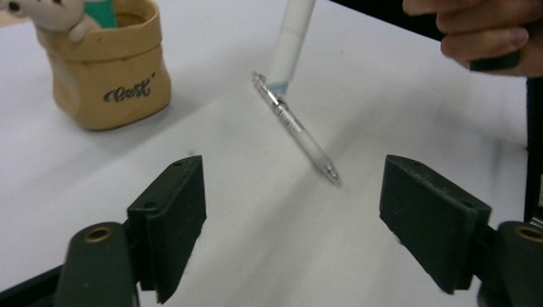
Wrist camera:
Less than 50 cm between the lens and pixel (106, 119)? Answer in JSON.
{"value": true}
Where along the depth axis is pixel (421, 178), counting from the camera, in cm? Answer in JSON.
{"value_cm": 8}
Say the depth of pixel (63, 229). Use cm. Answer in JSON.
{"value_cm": 16}
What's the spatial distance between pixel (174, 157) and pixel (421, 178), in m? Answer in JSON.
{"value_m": 0.17}
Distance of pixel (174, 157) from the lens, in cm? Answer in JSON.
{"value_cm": 21}
